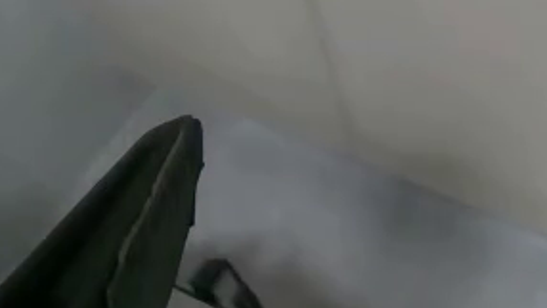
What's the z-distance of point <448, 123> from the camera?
65.8 centimeters
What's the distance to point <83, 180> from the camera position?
105.7 centimeters
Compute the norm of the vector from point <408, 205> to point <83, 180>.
51.6 centimeters
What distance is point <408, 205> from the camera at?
85.9 centimeters
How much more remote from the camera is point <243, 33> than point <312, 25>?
10.0 centimeters
